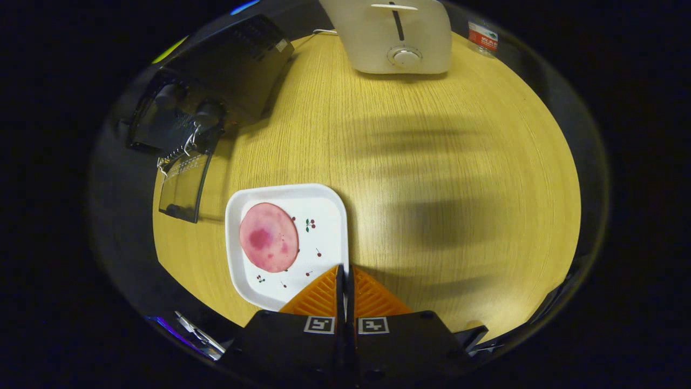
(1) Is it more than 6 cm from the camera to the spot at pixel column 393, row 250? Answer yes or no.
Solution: yes
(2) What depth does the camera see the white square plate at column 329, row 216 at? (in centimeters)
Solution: ~16.0 cm
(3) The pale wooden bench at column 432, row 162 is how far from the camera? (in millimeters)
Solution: ~147 mm
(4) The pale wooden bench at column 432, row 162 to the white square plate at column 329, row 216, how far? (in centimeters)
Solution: ~11.1 cm
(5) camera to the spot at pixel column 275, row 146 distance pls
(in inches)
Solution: ~7.7 in
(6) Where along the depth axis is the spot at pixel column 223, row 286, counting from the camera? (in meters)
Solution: ~0.191 m
